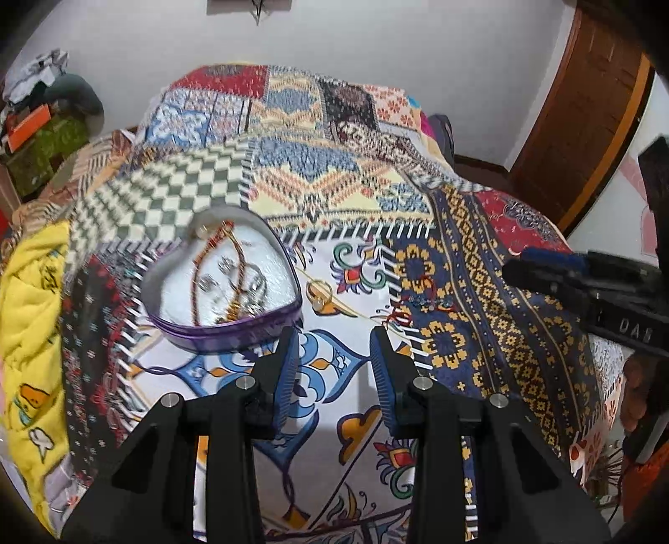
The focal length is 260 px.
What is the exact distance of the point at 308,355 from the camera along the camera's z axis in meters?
0.15

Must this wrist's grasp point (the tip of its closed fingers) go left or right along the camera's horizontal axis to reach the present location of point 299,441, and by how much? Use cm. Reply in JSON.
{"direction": "left", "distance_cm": 2.0}

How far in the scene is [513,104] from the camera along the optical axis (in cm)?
127.5

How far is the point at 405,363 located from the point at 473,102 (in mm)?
1912

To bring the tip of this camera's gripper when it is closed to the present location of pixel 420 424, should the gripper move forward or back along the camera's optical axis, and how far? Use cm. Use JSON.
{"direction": "back", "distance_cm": 6.5}

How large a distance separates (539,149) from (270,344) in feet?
7.41

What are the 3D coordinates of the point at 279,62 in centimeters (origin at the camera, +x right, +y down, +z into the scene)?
(-29.1, -106.3, 98.1)

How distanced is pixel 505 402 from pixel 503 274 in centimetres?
10.7

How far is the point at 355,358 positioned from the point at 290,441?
6.7 cm

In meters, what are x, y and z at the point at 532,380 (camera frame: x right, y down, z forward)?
(0.166, 0.093, 0.154)

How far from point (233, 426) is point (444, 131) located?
1.64 m

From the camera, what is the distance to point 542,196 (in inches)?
56.75

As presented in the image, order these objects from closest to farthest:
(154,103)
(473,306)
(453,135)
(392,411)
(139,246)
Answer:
(392,411), (139,246), (473,306), (154,103), (453,135)

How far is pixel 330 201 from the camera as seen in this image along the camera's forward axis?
0.705ft

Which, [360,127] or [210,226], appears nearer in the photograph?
[210,226]

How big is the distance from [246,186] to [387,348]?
18.5 centimetres

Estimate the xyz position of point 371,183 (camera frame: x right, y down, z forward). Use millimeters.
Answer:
(36, -88, 248)

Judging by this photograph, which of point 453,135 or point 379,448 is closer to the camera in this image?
point 379,448

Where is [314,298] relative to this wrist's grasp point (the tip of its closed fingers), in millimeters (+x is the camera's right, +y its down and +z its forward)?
(-15, -14, 52)

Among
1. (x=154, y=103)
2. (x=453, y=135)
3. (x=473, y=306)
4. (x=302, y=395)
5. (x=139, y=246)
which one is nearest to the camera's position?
(x=302, y=395)

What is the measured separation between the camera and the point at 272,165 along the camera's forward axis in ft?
0.74

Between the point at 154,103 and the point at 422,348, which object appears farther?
the point at 154,103

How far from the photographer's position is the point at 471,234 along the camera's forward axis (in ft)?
0.80

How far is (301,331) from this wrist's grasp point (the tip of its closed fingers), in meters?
0.04

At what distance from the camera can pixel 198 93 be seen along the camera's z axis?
0.41 m

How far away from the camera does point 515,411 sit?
5.6 centimetres

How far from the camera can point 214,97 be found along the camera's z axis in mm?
432
